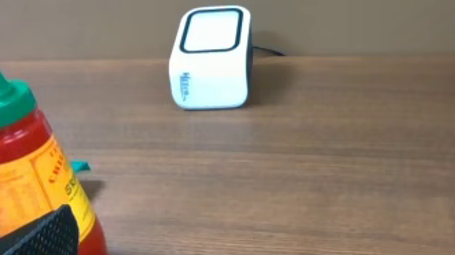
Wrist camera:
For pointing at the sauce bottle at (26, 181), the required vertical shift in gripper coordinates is down.
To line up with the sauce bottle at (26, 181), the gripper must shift left.
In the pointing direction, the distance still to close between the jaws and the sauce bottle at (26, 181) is 0.138 metres.
